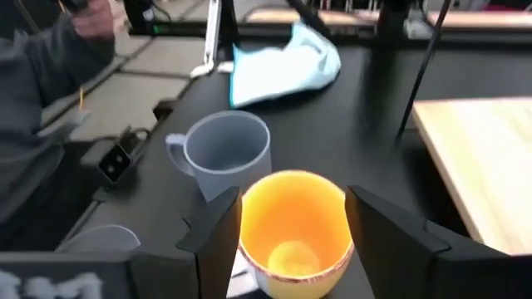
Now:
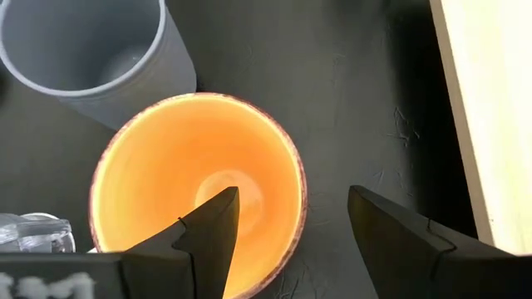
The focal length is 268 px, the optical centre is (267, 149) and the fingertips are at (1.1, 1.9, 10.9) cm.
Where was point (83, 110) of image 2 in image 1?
[202, 187]
